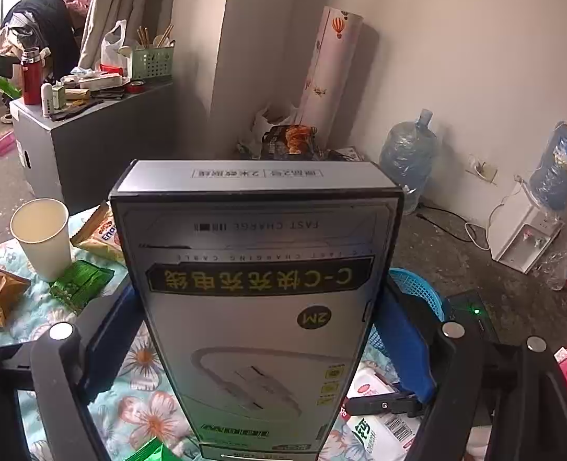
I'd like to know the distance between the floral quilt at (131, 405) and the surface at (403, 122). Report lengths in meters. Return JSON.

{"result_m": 1.63}

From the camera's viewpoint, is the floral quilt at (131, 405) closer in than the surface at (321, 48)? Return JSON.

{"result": true}

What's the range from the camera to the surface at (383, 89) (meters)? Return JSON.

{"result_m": 1.46}

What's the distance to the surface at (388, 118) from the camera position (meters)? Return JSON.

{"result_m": 1.53}

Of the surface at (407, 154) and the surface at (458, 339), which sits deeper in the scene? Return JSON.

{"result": "surface at (407, 154)"}

